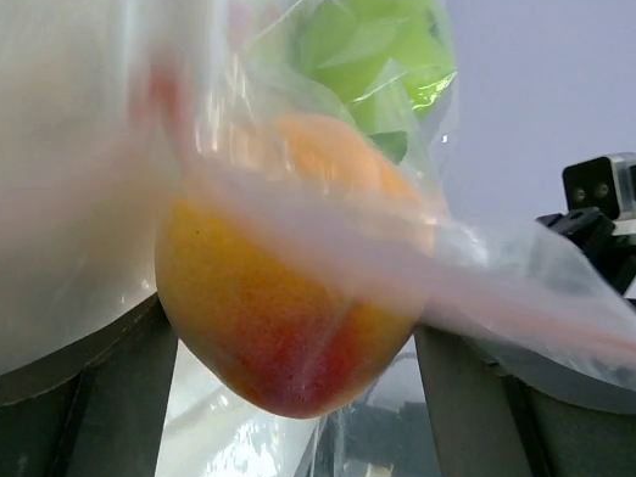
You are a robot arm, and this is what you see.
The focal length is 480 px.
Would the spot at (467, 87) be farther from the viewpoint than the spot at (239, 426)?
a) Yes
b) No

a)

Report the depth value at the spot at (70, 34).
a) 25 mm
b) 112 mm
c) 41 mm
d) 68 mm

b)

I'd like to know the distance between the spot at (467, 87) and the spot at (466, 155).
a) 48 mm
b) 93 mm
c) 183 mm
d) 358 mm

b)

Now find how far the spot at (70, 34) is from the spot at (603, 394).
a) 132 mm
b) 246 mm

a)

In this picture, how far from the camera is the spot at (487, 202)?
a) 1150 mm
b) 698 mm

b)

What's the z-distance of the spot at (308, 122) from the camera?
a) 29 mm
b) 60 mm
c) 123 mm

c)

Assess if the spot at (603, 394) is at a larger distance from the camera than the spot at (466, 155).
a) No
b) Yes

a)

